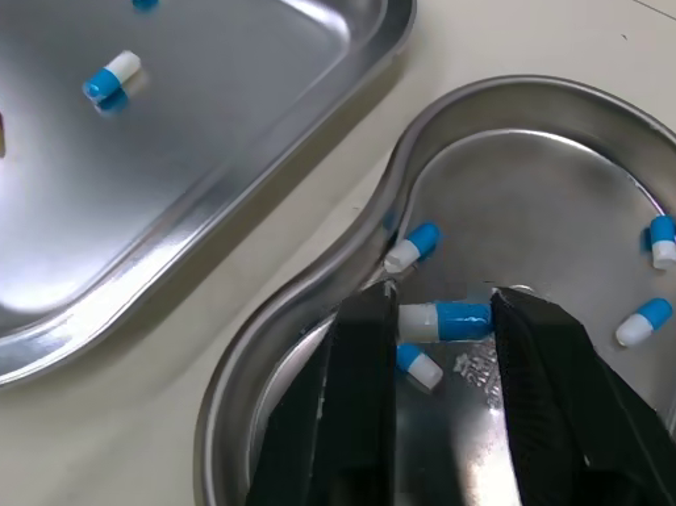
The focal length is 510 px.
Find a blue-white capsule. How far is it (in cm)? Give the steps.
Pixel: (656, 310)
Endpoints: (619, 343), (667, 302)
Size in pixels = sqrt((667 - 619)**2 + (343 - 302)**2) = 63 px
True size ~ 1.9 cm
Distance from the camera = focal length * true size / size in pixels = 510 * 1.9 / 63 = 15.4 cm
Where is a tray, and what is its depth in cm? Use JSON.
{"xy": [259, 38], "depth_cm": 20.9}
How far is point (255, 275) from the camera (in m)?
0.156
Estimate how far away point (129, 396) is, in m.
0.138
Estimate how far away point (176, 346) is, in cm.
14.5
